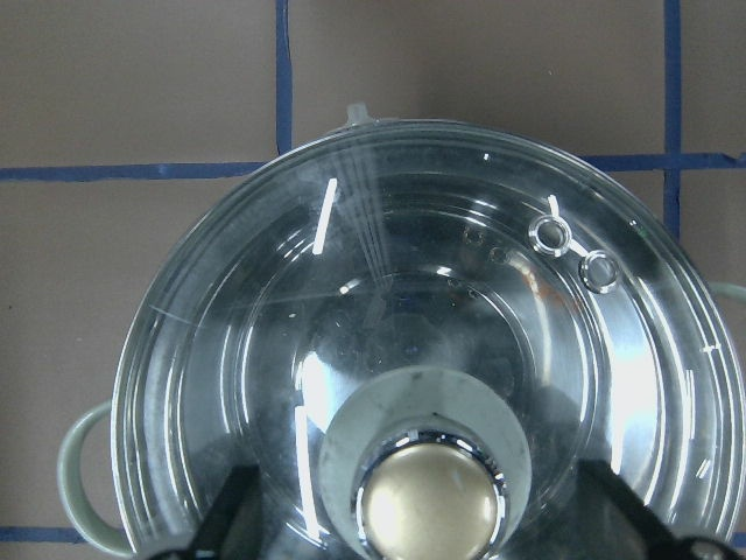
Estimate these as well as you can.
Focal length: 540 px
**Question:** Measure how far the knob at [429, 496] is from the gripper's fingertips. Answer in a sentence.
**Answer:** Measured at the fingertips, my distance to the knob at [429, 496] is 0.012 m.

